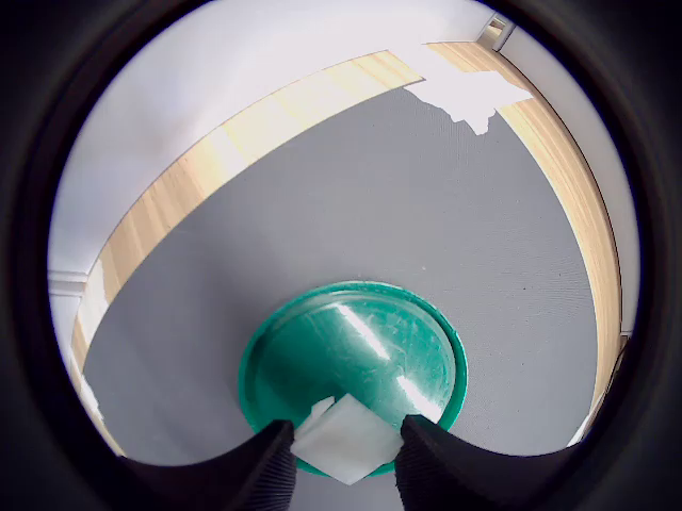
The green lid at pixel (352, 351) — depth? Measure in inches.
4.1in
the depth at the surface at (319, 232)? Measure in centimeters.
11.1cm
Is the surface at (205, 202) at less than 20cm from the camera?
yes
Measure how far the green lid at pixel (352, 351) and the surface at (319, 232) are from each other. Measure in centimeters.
4.5cm
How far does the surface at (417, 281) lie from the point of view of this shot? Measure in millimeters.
111mm
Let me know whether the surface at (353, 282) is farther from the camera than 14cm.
no
